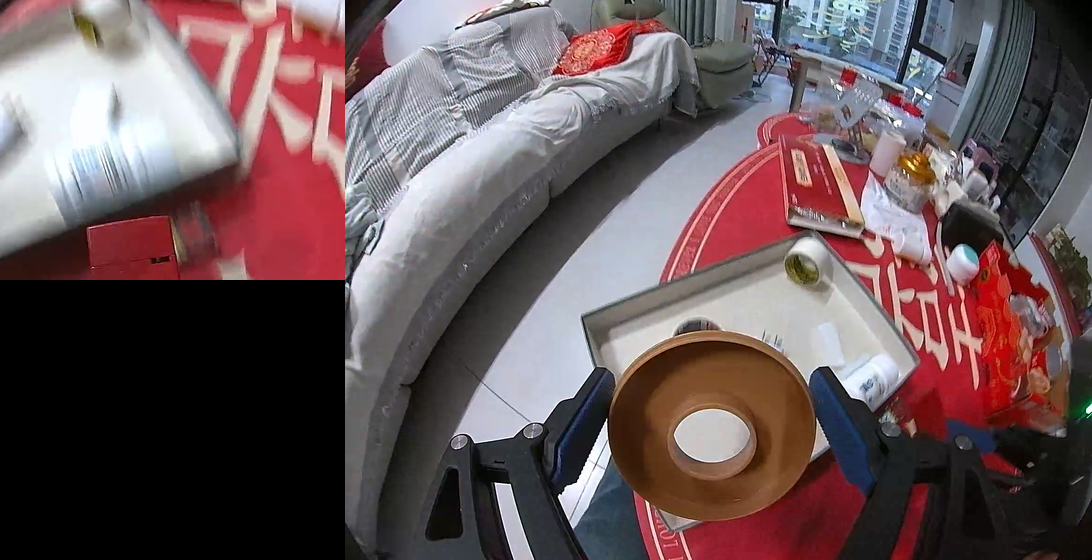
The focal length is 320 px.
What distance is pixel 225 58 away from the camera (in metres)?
0.28

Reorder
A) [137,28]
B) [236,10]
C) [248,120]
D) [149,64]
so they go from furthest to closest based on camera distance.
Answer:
[236,10], [137,28], [149,64], [248,120]

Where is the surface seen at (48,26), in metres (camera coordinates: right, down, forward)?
(-0.114, -0.115, 0.284)

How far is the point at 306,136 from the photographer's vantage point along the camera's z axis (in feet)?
0.75

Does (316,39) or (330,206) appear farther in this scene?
(316,39)

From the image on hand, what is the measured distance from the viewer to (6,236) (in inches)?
7.30

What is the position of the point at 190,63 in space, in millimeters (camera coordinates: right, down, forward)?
(13, -54, 222)

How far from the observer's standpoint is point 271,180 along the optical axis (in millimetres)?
208

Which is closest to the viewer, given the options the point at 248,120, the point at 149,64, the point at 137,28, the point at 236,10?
the point at 248,120

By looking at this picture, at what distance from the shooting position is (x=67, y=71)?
0.27 m

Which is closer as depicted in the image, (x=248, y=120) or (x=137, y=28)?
(x=248, y=120)

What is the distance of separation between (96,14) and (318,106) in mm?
191

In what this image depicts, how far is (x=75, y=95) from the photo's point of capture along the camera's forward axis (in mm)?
251

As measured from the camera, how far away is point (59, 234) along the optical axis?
17.9 cm

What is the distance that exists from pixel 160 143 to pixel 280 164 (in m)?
0.09

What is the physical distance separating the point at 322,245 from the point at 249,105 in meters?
0.12

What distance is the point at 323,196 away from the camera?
0.20 metres

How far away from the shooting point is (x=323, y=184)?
207 millimetres

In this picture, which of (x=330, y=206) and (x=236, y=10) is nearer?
(x=330, y=206)

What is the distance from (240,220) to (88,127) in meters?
0.12

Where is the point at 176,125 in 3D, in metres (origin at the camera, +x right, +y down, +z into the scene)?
(0.003, -0.011, 0.231)

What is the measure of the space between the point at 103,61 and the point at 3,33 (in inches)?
4.16
